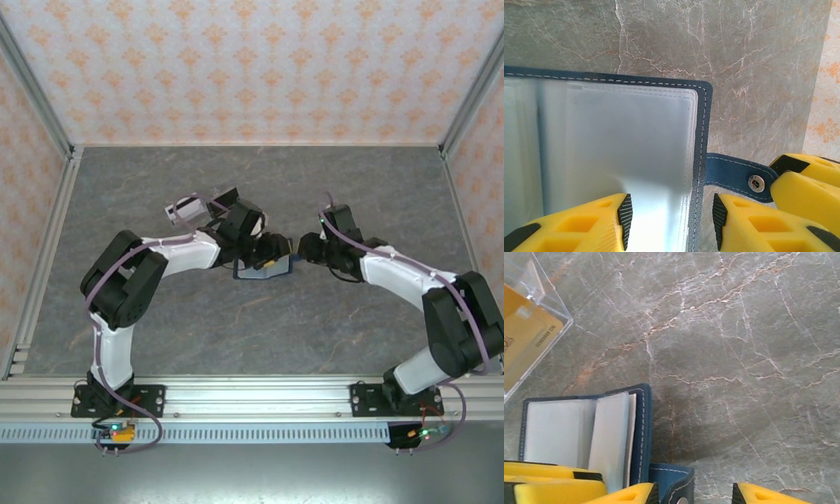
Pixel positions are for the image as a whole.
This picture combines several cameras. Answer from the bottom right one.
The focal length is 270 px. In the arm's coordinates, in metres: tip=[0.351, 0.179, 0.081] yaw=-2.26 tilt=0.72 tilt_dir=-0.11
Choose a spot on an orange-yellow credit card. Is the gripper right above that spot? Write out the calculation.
Orange-yellow credit card: at (509, 330)
Where the gripper would land: (744, 470)
Gap right in the image ≈ -0.177 m
Gap up in the image ≈ 0.100 m
Image right, in the arm's axes = (cos(yaw), sin(yaw)) = (cos(-2.26), sin(-2.26)) = (-0.636, -0.772)
Image up, in the arm's axes = (-sin(yaw), cos(yaw)) = (0.772, -0.636)
Move = gap right * image right + gap up * image up = -0.177 * (-0.636, -0.772) + 0.100 * (0.772, -0.636) = (0.190, 0.073) m
Goal = tip + move = (0.351, 0.179) + (0.190, 0.073) = (0.541, 0.252) m
Length of the move = sqrt(0.190^2 + 0.073^2) = 0.204 m
Lined up (within 0.02 m)? 0.204 >= 0.02, so no
